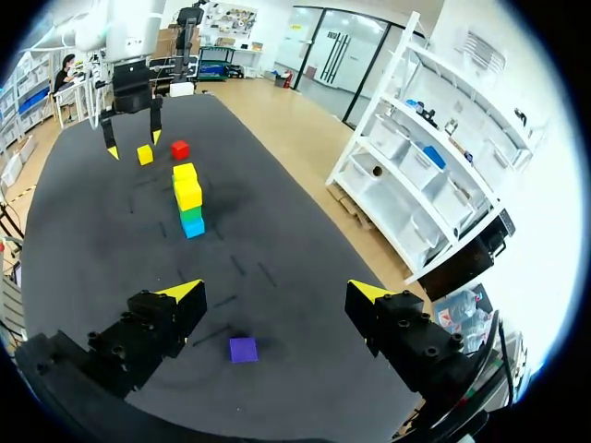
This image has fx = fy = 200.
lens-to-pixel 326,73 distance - 277 centimetres
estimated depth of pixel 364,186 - 143 centimetres
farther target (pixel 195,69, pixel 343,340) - pixel 195,69
